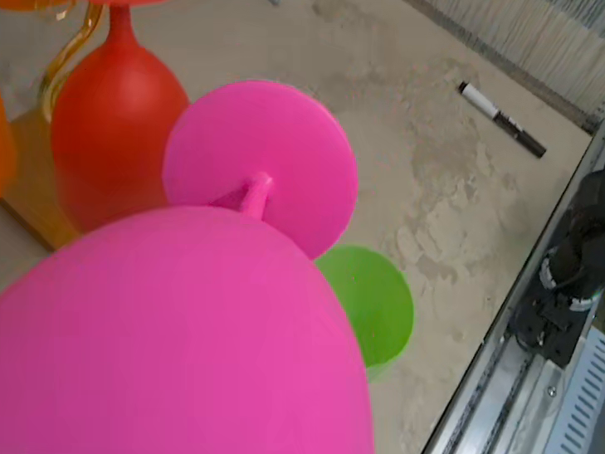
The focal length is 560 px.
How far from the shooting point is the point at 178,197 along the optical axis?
16.9 cm

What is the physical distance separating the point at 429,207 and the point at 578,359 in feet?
0.723

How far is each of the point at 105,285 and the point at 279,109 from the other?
0.089 m

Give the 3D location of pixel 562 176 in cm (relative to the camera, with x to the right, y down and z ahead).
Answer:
(34.9, -6.5, 70.4)

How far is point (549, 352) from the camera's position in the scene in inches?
21.64

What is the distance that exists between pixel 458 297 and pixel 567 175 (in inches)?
10.50

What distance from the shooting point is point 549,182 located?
0.696 metres

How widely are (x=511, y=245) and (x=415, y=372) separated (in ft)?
0.661

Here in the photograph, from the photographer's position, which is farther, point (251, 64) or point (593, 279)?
point (251, 64)

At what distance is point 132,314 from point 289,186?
0.307 ft

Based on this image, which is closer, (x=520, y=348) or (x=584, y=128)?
(x=520, y=348)

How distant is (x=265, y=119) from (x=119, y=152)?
6.25 inches

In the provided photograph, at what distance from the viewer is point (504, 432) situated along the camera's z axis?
515 millimetres

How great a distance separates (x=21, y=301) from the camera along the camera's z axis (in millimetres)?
83

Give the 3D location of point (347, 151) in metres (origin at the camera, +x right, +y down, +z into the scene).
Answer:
(0.014, -0.021, 0.163)

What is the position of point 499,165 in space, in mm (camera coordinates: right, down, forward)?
(257, -76, 695)

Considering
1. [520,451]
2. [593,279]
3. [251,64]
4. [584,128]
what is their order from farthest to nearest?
[584,128] → [251,64] → [593,279] → [520,451]

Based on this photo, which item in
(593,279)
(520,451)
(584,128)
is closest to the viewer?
(520,451)

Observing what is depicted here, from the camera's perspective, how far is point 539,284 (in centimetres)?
59.3

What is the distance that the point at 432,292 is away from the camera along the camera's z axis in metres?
0.577

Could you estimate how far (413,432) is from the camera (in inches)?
19.77

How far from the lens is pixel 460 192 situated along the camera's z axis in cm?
65.8
